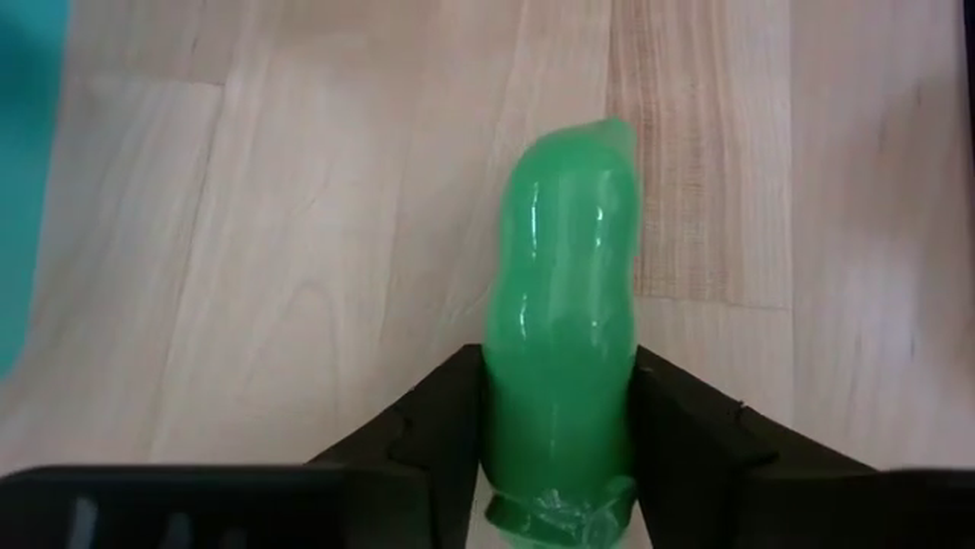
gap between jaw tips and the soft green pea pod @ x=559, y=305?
0.031 metres.
